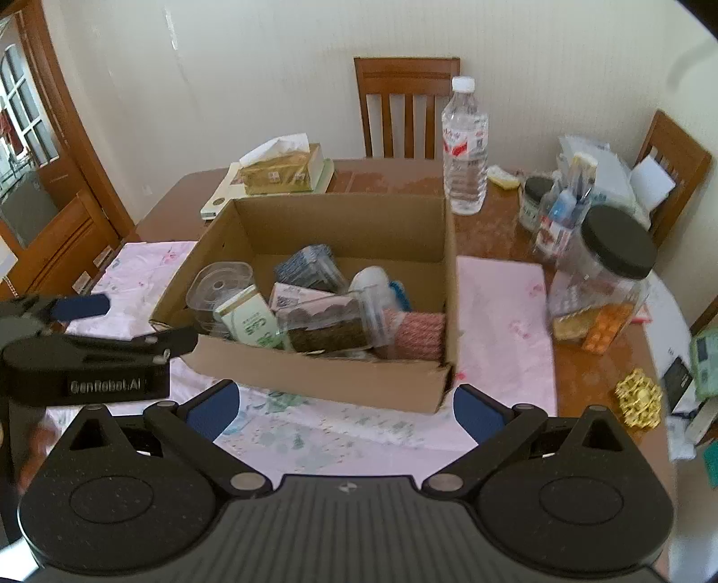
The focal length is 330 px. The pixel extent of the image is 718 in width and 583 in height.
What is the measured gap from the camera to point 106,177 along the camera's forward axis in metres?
1.611

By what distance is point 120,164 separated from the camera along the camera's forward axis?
5.315ft

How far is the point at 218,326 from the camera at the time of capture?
35.5cm

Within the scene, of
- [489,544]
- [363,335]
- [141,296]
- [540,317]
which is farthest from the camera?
[141,296]

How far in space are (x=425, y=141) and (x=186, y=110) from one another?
3.779 feet

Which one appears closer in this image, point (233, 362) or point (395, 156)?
point (233, 362)

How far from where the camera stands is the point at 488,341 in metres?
0.356

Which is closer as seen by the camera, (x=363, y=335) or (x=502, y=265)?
(x=363, y=335)

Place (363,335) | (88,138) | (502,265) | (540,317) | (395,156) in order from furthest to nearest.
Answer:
(88,138) > (395,156) > (502,265) > (540,317) > (363,335)

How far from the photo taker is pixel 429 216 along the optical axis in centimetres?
38.1

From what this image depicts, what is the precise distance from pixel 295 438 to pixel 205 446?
27.1 cm

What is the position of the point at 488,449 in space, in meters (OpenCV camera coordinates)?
(0.033, 0.033, 0.067)

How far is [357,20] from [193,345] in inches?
50.53

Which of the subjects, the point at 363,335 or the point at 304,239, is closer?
the point at 363,335

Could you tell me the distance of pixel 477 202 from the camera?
49.3 cm

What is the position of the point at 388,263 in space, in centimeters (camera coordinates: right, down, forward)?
(5.6, -6.0, 45.0)

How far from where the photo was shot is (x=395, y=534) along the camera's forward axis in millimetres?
43

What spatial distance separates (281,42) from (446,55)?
2.100 ft

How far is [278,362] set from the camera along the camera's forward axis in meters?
0.275

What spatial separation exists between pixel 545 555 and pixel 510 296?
404mm

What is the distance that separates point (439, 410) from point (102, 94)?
217.4cm

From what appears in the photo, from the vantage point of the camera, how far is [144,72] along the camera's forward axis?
111.7 centimetres

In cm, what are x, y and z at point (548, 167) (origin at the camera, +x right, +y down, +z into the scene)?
(84.6, -58.9, 113.3)
